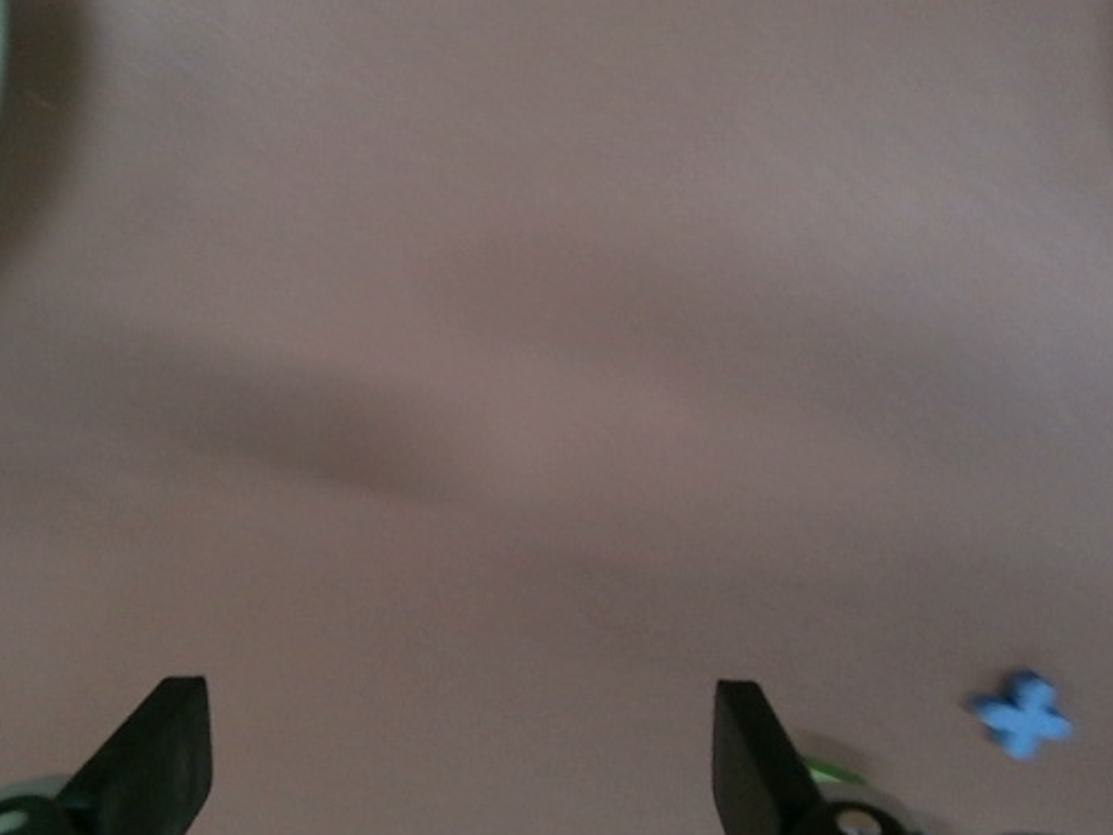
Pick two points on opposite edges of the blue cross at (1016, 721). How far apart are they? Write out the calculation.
True size ≈ 2.4 cm
Edges: (993, 737), (1054, 697)
Size in pixels = √((1054 − 993)² + (737 − 697)²) = 73 px
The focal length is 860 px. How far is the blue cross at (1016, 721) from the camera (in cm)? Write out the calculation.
Distance from the camera = focal length × true size / size in pixels = 860 × 2.4 / 73 = 28.3 cm
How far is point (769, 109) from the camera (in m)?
0.23
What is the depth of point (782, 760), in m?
0.12
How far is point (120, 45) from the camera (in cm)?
22.3
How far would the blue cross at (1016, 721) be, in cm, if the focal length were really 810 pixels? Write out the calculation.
Distance from the camera = focal length × true size / size in pixels = 810 × 2.4 / 73 = 26.6 cm
